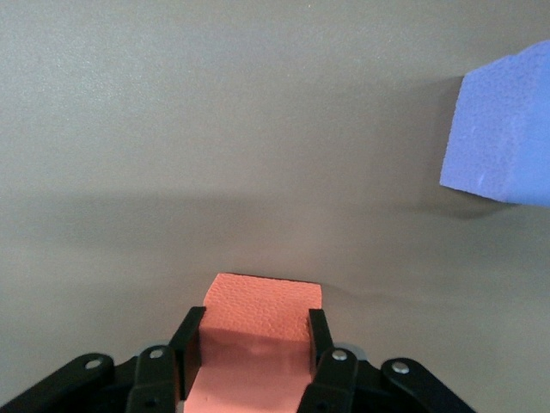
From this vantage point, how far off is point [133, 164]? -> about 186 millimetres
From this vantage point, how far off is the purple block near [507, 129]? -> about 130 millimetres
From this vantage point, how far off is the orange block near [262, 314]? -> about 148 millimetres
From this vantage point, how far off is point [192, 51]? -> about 174 millimetres
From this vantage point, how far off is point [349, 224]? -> about 188 millimetres
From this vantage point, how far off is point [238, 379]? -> about 137 millimetres
